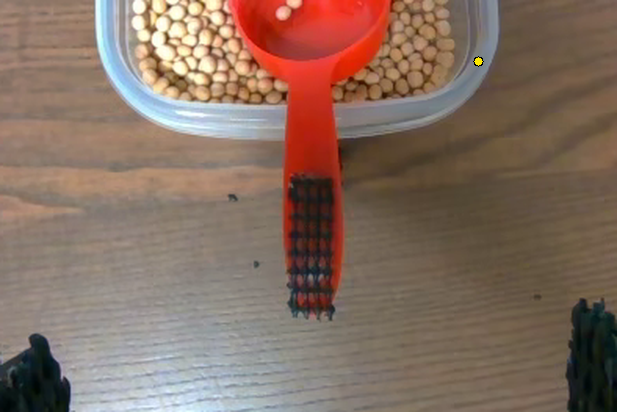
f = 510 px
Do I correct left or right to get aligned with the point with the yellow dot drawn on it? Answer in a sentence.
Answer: To grasp the point with the yellow dot drawn on it, the jaws have to slide right.
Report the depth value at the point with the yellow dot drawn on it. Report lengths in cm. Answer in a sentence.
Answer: The point with the yellow dot drawn on it lies at roughly 20.0 centimetres from the camera.
